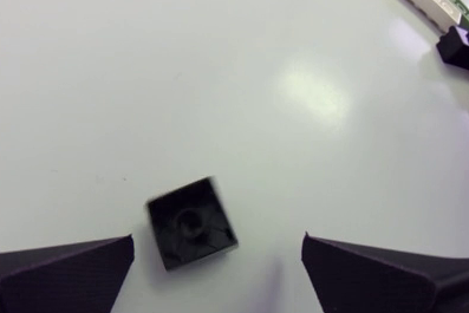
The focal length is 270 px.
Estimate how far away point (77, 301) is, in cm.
6.5
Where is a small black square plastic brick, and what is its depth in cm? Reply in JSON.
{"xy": [193, 228], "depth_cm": 11.1}
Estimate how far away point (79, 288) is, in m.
0.07
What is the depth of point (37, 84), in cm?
15.2
